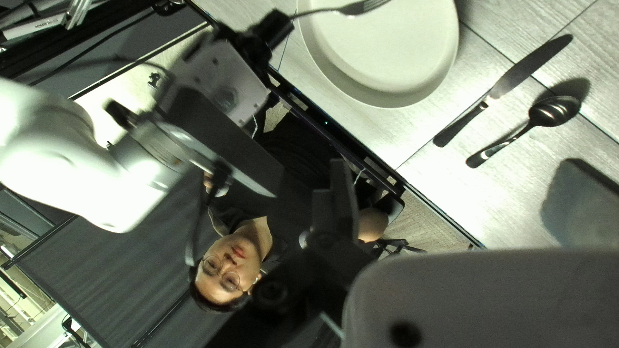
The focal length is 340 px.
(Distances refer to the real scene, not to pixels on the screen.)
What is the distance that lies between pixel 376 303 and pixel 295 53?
0.608m

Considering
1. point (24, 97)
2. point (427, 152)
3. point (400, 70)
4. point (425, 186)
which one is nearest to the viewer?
point (24, 97)

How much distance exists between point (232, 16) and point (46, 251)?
93.0cm

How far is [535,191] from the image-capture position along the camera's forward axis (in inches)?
20.21

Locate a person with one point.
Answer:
(226, 271)

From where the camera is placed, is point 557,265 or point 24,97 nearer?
point 557,265

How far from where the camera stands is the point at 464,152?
547 millimetres

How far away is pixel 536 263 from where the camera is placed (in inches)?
3.14

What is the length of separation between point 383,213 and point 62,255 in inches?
39.78

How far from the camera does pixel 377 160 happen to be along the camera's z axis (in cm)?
69.0

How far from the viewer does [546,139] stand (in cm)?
45.1

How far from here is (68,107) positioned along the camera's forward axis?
12.74 inches

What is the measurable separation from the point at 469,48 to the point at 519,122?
120mm

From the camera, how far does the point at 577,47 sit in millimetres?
365

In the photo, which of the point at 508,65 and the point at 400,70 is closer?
the point at 508,65

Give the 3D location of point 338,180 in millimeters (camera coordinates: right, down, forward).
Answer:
(12, 3, 132)

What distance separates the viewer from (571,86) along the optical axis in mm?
393

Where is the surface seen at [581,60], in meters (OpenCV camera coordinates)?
(0.294, -0.119, 0.371)
